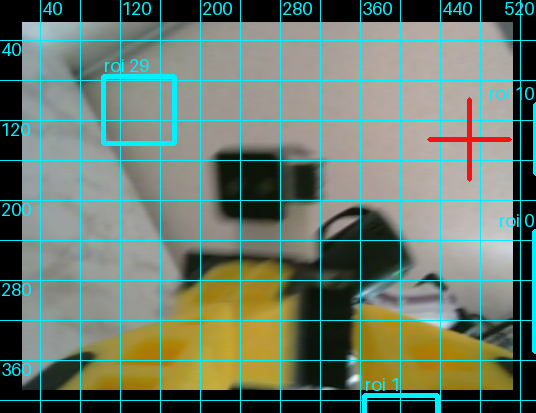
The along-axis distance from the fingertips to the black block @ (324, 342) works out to 5.1 cm.
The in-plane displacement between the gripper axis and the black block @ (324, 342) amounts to 1.6 cm right and 7.0 cm down.
